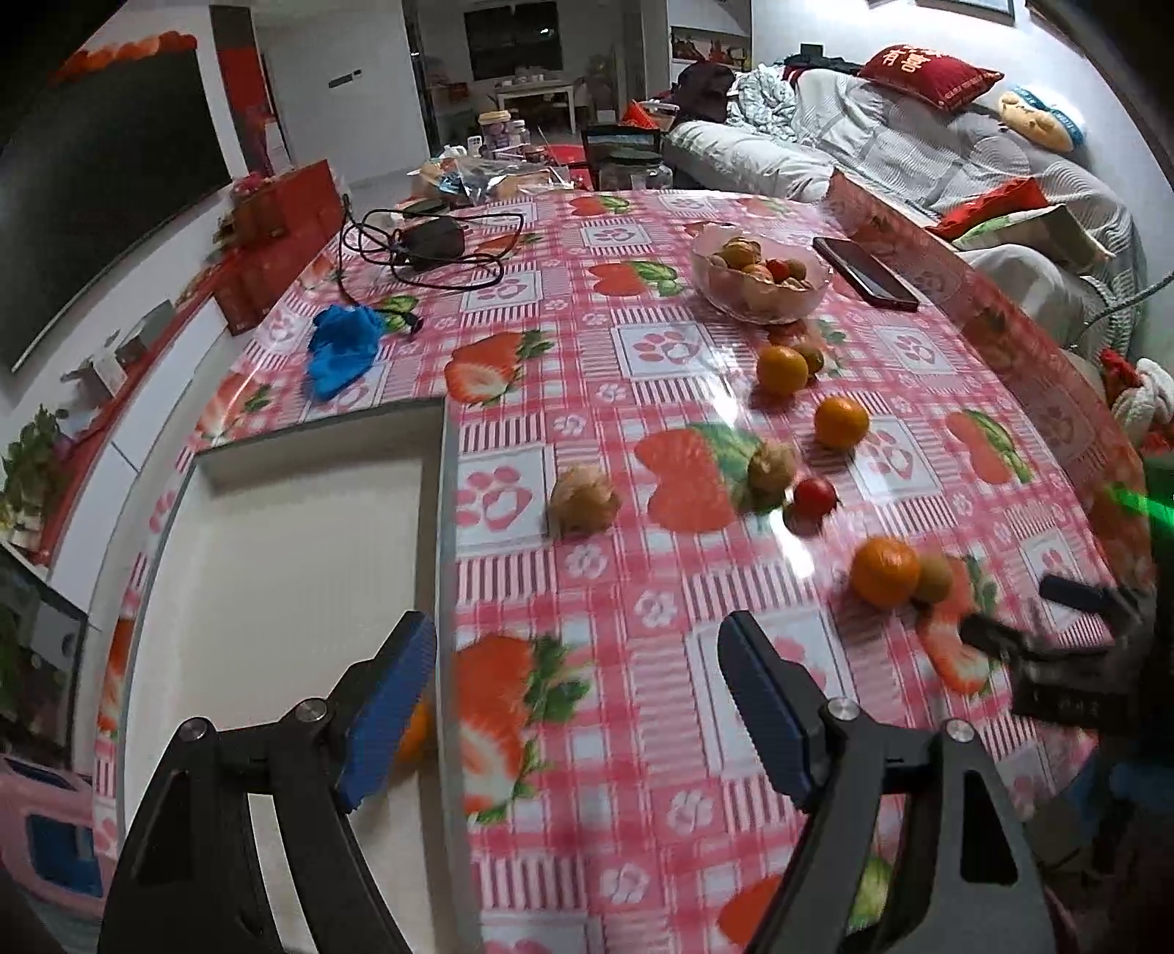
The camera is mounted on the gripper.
What's the brown wrinkled fruit at (585, 501)'s width? Use m.
0.034 m

Report the point-to-point distance between the brown wrinkled fruit at (585, 501) and the white tray at (303, 538). Use m.
0.170 m

the depth at the brown wrinkled fruit at (585, 501)? Use m.
0.215 m

